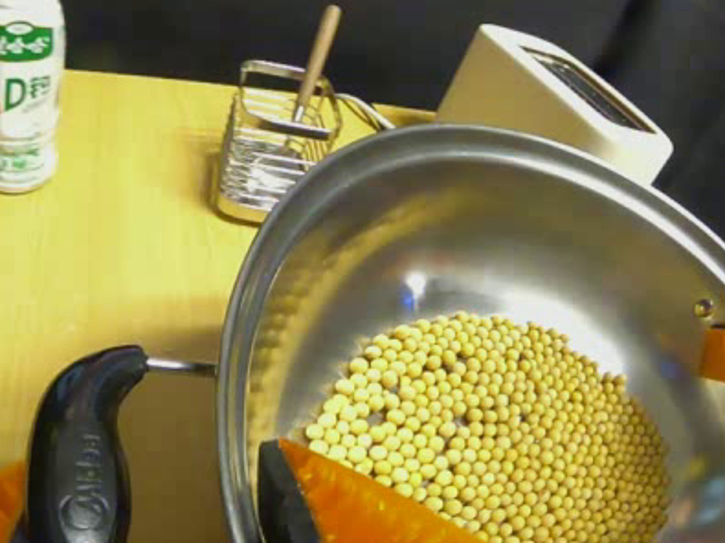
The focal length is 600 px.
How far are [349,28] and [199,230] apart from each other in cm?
43.8

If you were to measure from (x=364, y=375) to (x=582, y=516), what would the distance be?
0.412 ft

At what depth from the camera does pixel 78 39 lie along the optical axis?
1.801 feet

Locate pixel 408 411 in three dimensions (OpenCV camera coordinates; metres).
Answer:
(0.021, 0.062, 0.227)

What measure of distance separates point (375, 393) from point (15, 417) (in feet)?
0.612

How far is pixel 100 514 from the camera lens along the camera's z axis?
97 millimetres

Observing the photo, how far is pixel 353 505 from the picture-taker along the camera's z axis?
12.0 centimetres

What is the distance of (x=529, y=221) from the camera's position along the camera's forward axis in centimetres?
26.7

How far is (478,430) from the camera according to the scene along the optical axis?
0.763 feet

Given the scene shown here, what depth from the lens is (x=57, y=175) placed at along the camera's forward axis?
1.315 ft

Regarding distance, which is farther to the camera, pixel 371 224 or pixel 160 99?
pixel 160 99

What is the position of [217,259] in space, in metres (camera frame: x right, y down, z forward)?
(-0.101, -0.009, 0.400)

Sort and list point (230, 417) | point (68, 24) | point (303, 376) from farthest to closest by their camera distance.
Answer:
point (68, 24) → point (303, 376) → point (230, 417)

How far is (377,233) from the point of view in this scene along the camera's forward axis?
23.0 centimetres

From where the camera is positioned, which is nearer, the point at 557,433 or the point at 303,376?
the point at 303,376

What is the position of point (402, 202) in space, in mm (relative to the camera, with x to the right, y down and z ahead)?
(16, -30, 229)

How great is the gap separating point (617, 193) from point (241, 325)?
0.204 metres

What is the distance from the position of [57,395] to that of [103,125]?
0.429 meters

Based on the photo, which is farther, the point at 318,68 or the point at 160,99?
the point at 160,99

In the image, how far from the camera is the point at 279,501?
0.120 metres

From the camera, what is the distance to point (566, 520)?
8.58 inches

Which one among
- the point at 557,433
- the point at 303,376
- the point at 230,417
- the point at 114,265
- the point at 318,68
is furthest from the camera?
the point at 318,68

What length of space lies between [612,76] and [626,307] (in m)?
0.888
